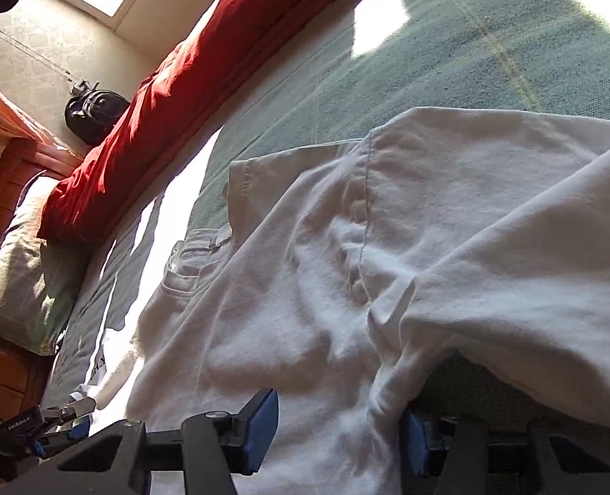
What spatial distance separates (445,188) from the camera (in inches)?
7.03

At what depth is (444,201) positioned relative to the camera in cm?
17.7

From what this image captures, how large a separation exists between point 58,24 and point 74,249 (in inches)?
67.12

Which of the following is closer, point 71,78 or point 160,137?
point 160,137

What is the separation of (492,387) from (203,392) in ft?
0.53

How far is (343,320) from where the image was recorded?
0.18 metres

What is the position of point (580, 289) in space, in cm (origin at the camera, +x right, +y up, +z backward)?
(8.4, -1.0, -10.3)

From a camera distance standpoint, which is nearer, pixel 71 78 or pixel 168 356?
pixel 168 356

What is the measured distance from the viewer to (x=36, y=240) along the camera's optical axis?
1165mm

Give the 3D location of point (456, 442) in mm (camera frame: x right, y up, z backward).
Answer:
(33, -42, -76)

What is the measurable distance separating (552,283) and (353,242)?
10.7cm

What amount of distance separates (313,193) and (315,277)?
0.07 meters

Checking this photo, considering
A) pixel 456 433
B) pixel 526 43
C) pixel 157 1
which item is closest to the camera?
pixel 456 433

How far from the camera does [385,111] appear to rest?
0.892 feet

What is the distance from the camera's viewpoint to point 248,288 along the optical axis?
0.826 feet

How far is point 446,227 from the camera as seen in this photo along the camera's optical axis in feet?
0.55

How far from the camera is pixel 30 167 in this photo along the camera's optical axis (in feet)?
4.54

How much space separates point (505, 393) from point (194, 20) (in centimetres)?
255.3

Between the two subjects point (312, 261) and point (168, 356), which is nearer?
point (312, 261)

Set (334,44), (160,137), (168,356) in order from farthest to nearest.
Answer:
(160,137) → (334,44) → (168,356)

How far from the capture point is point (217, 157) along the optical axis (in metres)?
0.53

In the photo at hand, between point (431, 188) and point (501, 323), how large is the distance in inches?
3.54

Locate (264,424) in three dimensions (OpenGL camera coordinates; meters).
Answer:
(-0.013, -0.051, -0.111)
